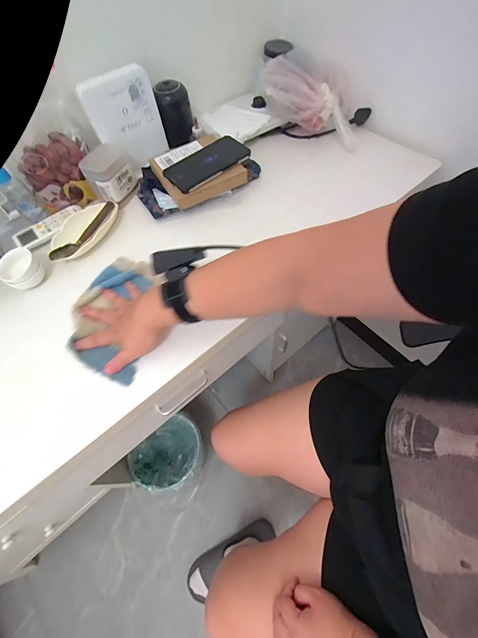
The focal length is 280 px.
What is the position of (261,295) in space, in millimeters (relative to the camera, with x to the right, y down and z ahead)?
(25, -26, 312)

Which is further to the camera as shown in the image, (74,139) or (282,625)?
(74,139)

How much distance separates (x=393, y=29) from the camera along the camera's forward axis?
1.325 feet

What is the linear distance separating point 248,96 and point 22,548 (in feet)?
4.26

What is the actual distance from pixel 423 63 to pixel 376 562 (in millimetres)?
742

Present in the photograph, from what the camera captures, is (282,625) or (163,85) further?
(163,85)

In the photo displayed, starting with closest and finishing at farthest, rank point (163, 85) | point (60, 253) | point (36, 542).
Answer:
point (60, 253)
point (163, 85)
point (36, 542)

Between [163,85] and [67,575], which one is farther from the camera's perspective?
[67,575]

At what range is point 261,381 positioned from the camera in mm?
1149

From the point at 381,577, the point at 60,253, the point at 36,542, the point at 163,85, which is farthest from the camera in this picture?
the point at 36,542

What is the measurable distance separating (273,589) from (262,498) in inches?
22.02

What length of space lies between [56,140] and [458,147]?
0.84 meters

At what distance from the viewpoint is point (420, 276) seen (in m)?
0.26

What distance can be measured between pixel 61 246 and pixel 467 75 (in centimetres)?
71.0

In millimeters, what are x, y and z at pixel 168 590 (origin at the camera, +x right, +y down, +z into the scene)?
(-216, 828, 850)

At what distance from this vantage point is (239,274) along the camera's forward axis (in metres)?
0.31

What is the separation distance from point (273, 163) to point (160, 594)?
4.067 ft

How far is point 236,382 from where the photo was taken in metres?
1.12

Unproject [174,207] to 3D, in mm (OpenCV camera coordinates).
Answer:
(-123, -212, 531)

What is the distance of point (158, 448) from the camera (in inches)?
35.11

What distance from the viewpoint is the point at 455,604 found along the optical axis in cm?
19.1

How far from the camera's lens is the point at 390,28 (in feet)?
1.34

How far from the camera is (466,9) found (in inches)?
11.91
